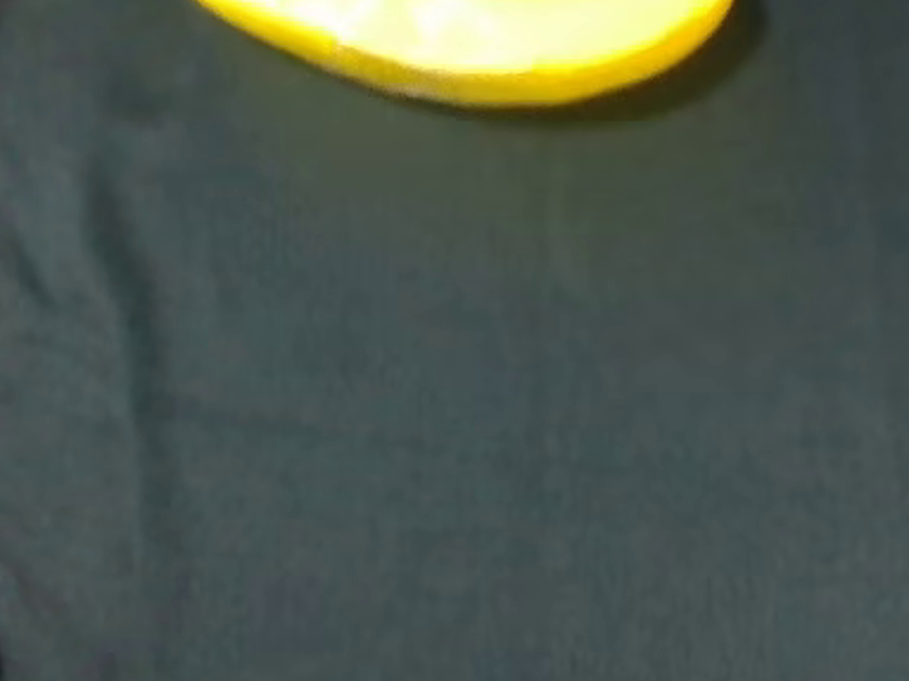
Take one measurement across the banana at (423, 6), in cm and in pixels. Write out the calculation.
Real span: about 16.8 cm
Edges: (199, 4), (726, 9)
Span in pixels = sqrt((726 - 199)^2 + (9 - 4)^2) = 527 px
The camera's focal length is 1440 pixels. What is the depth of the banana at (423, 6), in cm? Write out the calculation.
Distance from the camera = focal length * real span / span in pixels = 1440 * 16.8 / 527 = 45.9 cm
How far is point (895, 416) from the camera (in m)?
0.422
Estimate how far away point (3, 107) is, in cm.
46.9
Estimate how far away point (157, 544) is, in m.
0.416
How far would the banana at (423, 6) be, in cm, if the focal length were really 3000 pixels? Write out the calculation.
Distance from the camera = focal length * real span / span in pixels = 3000 * 16.8 / 527 = 95.6 cm
